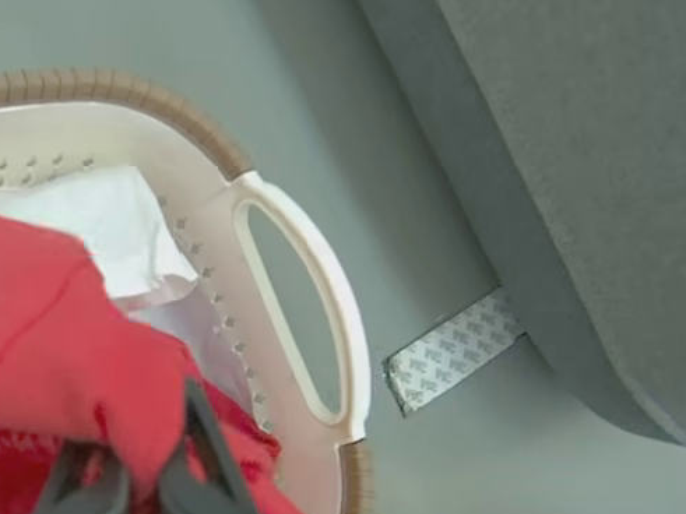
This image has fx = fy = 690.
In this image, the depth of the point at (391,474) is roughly 18 inches.
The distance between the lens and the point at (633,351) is 17 inches.
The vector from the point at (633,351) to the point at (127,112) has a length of 12 inches.
